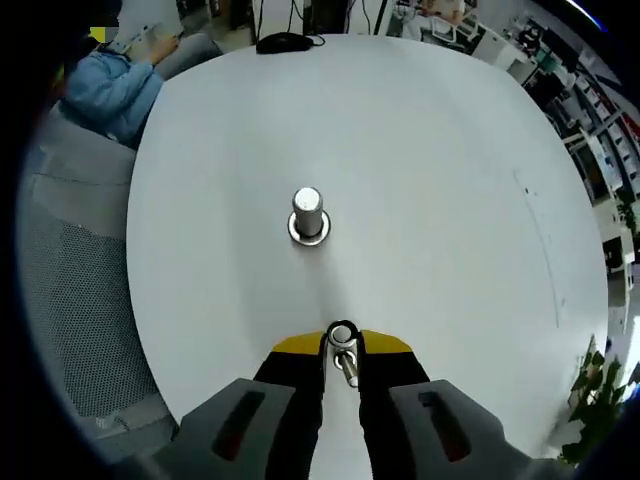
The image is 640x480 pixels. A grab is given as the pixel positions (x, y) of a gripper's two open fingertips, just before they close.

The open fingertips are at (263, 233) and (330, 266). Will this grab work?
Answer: No

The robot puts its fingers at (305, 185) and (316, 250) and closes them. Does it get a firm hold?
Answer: Yes

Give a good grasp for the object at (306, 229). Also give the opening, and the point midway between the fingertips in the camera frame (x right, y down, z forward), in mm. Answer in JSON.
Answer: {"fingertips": [[301, 250], [317, 186]], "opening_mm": 53, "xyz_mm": [-20, -16, 157]}

